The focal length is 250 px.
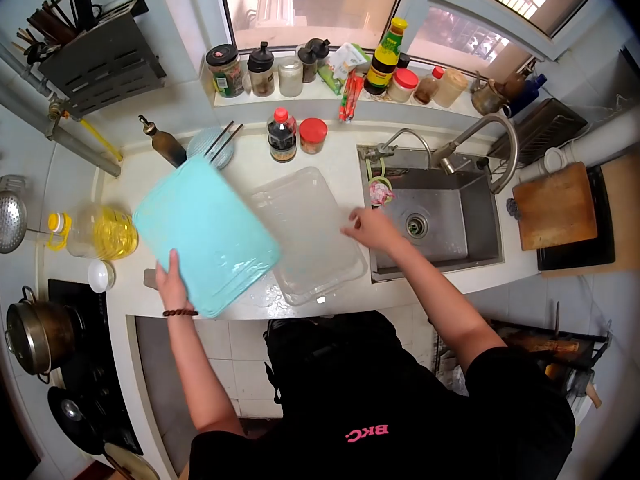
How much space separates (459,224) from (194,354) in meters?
1.11

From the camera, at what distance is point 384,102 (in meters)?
0.65

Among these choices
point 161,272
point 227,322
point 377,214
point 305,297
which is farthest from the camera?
point 227,322

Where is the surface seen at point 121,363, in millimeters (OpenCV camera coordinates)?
(-714, 464, 621)

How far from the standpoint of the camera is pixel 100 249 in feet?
1.90

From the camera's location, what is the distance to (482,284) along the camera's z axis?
2.652ft

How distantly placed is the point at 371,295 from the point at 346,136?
51.2 cm

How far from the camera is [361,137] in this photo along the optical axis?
2.567 ft

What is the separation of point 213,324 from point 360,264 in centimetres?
117.0

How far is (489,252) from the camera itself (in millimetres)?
994

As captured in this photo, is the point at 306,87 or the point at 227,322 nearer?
the point at 306,87

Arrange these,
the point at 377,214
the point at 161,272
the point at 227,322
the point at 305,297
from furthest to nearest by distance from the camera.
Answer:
the point at 227,322 > the point at 305,297 > the point at 377,214 > the point at 161,272

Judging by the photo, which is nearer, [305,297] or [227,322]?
[305,297]

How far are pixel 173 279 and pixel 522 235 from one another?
4.012 ft

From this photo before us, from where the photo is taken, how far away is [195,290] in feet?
1.45

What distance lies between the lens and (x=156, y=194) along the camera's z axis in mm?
434

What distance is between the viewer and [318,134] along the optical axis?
67.2 cm

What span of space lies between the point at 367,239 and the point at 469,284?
57.8 cm

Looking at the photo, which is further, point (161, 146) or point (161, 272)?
point (161, 146)

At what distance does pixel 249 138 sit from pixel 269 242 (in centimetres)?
46.7

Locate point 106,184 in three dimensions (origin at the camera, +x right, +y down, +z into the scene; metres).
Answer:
(-0.814, -0.209, 0.687)

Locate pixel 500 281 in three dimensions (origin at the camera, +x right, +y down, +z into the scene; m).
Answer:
(0.722, 0.168, 0.808)

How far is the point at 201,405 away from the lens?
340mm
